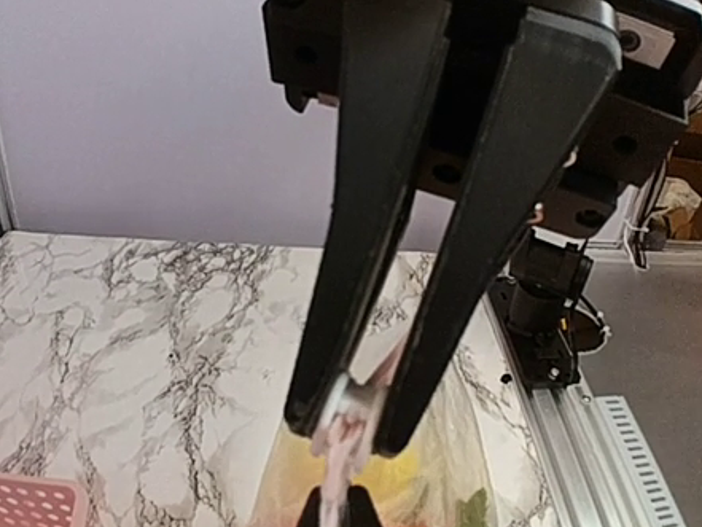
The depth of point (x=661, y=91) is 104 mm.
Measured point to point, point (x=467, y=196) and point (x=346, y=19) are 37 mm apart.
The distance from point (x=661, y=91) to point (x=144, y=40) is 673 mm.
